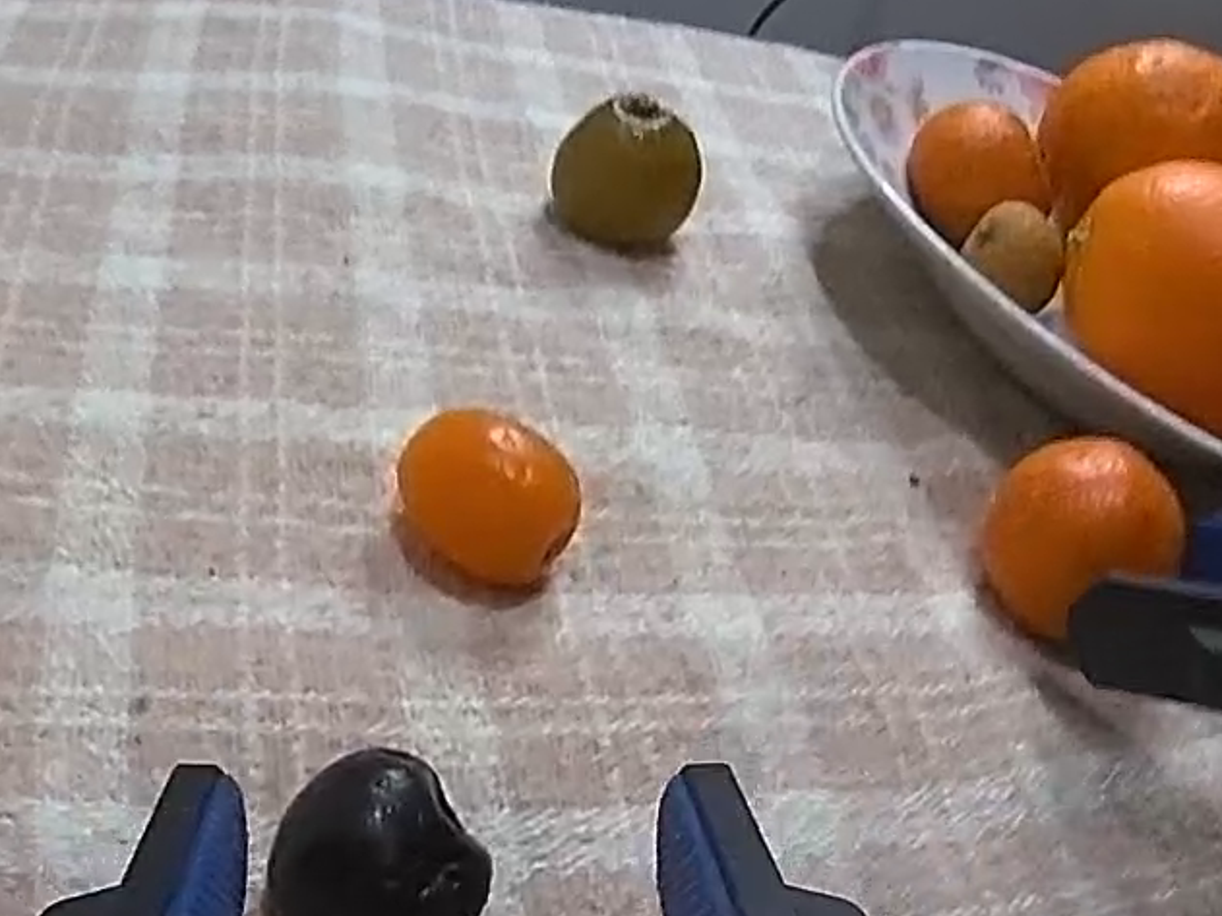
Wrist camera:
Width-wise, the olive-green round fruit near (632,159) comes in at 31mm.
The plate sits 289mm from the camera.
